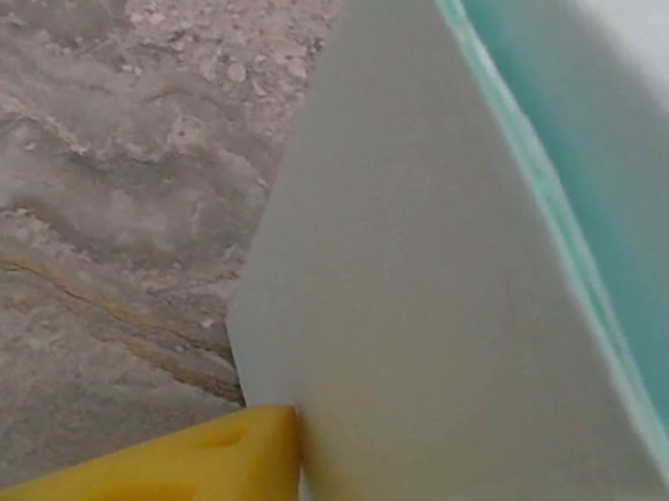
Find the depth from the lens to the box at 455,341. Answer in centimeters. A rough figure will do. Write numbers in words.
Six centimetres.
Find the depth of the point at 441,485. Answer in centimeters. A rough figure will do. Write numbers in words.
Seven centimetres.
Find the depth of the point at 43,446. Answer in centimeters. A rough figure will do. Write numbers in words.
Twelve centimetres.
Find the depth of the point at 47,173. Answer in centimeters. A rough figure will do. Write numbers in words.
Thirteen centimetres.
